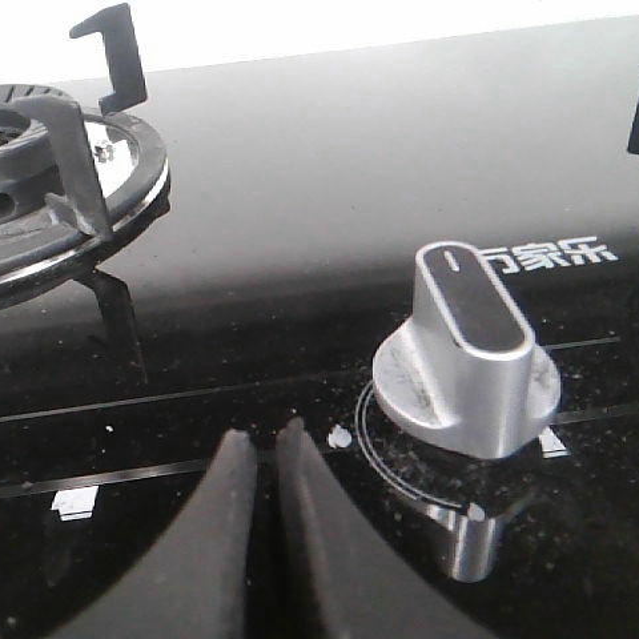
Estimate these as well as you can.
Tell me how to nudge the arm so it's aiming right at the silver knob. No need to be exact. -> Right 0.04m / up 0.00m.
